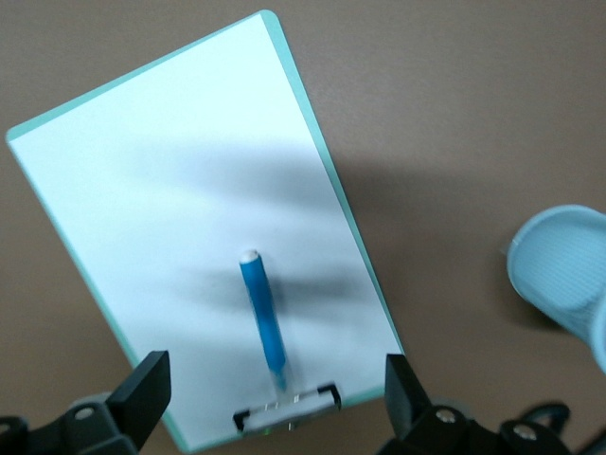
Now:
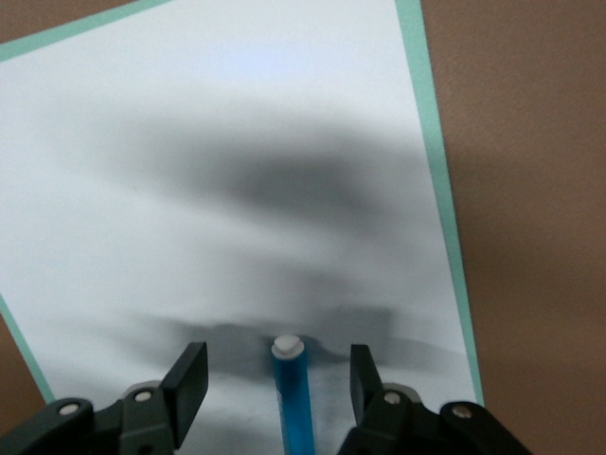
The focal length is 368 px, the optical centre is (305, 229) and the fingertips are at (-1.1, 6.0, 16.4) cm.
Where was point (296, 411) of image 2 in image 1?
[262, 307]
